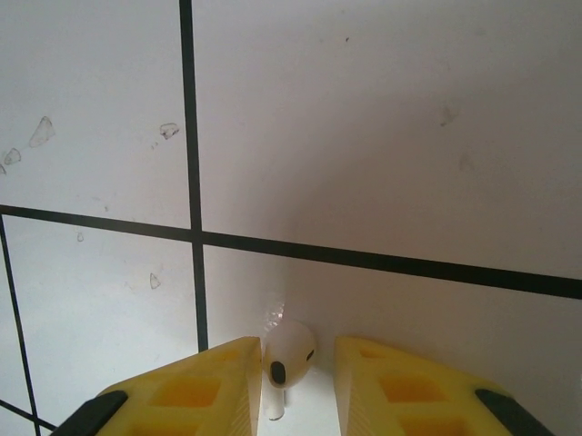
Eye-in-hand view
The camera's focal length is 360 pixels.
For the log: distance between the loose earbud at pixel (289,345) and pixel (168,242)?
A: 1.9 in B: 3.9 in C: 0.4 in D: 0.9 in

A

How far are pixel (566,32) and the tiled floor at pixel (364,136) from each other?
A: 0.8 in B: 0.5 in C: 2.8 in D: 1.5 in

D

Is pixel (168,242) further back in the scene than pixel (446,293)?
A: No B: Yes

B

